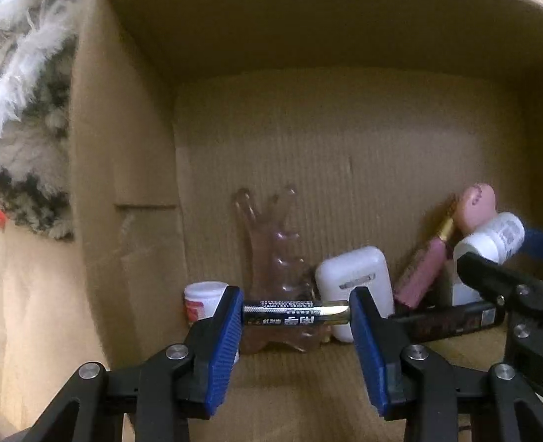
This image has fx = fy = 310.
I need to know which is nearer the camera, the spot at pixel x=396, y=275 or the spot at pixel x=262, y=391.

The spot at pixel x=262, y=391 is closer to the camera.

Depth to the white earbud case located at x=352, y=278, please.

About 6.3 inches from the camera.

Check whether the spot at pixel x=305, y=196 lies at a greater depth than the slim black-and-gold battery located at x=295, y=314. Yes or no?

yes

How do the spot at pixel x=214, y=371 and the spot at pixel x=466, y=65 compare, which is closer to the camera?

Going with the spot at pixel x=214, y=371.

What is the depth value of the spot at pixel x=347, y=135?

Looks like 6.9 inches.

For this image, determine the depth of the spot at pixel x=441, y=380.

Roughly 2.3 inches.

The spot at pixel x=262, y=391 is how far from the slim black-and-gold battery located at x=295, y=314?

Around 2.1 inches, point to point.

